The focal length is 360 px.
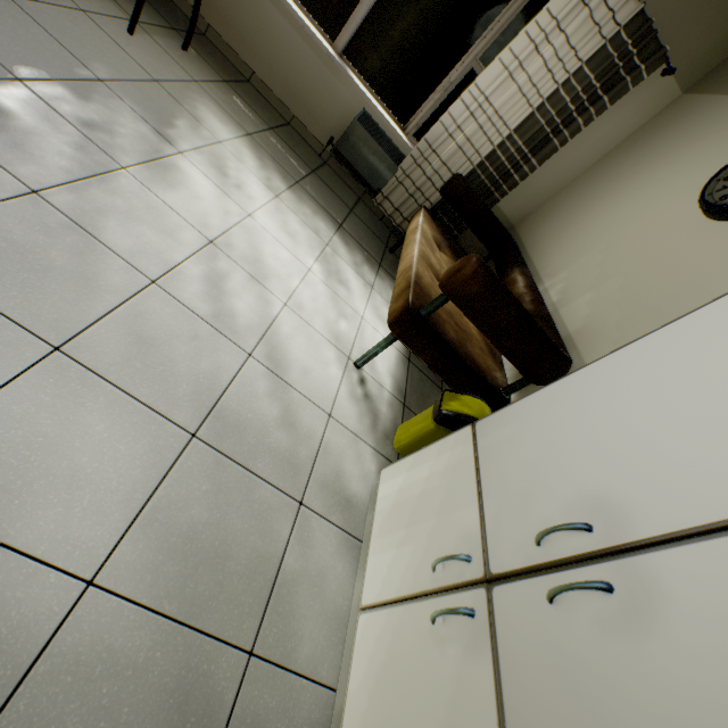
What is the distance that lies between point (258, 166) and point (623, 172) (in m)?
2.96

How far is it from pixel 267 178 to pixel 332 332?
4.68 feet

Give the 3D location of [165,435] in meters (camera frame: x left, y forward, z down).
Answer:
(0.68, 1.25, 0.24)

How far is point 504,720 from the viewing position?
2.55 ft

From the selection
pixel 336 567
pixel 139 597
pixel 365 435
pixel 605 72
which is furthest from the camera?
pixel 605 72

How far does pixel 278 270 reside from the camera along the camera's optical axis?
2.23m

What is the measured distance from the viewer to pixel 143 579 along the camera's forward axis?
1.01 m

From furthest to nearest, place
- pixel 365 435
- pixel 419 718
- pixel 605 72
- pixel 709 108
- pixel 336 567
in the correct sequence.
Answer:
pixel 605 72, pixel 709 108, pixel 365 435, pixel 336 567, pixel 419 718

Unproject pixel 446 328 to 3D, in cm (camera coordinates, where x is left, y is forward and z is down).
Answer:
(-48, 212, -21)

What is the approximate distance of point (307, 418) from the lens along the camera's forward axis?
176 centimetres

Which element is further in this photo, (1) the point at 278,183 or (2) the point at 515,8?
(2) the point at 515,8

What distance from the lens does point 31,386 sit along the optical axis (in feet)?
3.49

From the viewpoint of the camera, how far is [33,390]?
1.06 metres

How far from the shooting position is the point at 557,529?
91 centimetres

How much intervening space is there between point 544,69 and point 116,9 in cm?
329

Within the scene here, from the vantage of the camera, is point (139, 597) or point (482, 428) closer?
point (139, 597)

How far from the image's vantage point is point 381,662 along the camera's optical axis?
1.08 m

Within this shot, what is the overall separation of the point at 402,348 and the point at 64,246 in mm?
2071

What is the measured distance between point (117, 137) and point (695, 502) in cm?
268

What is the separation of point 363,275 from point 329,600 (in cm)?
234

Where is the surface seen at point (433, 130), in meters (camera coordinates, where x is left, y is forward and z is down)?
(-0.67, 3.46, -2.23)

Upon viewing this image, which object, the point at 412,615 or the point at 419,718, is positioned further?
the point at 412,615

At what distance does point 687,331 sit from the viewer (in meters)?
1.03
